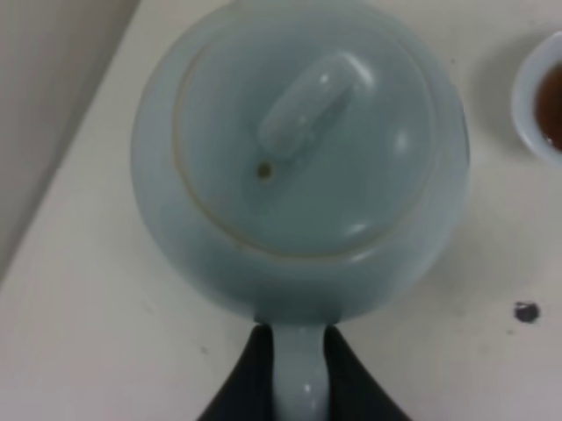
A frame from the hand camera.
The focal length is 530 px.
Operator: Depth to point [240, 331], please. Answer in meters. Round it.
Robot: Close to 0.28 meters.
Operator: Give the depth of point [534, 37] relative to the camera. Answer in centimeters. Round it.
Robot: Roughly 24 centimeters from the viewpoint.
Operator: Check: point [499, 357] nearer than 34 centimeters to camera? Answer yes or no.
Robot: yes
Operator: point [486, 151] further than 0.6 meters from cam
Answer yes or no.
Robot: no
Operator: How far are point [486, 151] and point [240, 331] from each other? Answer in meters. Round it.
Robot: It comes to 0.15 meters.
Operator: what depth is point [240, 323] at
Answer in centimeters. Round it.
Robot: Close to 28 centimeters.
